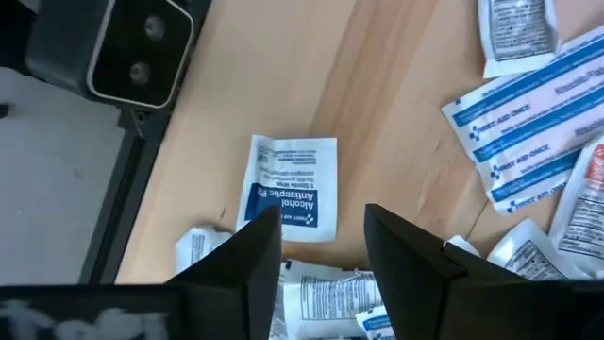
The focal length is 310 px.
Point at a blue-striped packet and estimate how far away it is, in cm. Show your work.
Position in the image: (525, 121)
Endpoints: (525, 73), (572, 166)
Size in pixels = sqrt((572 - 525)^2 + (166 - 73)^2) = 104 px
True size: about 4.4 cm
Distance = focal length * true size / size in pixels = 310 * 4.4 / 104 = 13.1 cm
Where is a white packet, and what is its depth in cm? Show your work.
Position in the image: (290, 182)
Endpoints: (286, 240), (290, 140)
Size in pixels = sqrt((290 - 286)^2 + (240 - 140)^2) = 100 px
True size: about 4.6 cm
Distance = focal length * true size / size in pixels = 310 * 4.6 / 100 = 14.3 cm
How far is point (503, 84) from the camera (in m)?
0.130
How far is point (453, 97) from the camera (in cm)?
13.5
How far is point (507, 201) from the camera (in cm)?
13.4
